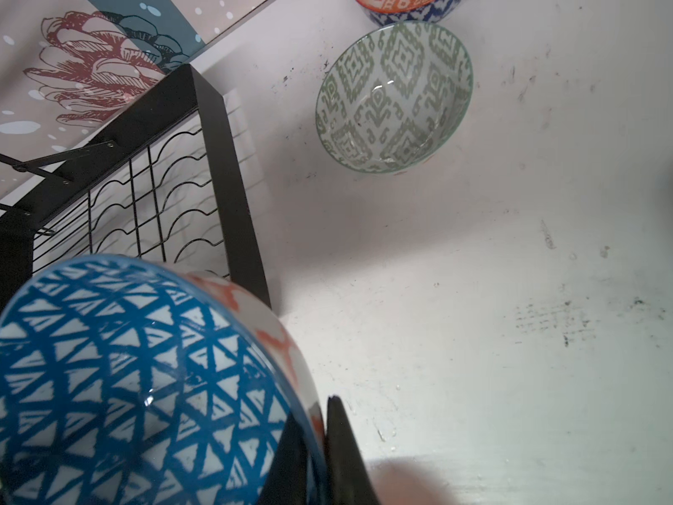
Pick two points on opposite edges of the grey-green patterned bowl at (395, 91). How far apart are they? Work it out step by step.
Physical size ≈ 11.0 cm
Edges: (347, 49), (441, 144)
Size in the image = √((441 − 347)² + (144 − 49)²) = 134 px
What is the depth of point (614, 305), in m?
0.188
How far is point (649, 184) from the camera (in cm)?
19.2
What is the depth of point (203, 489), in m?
0.118
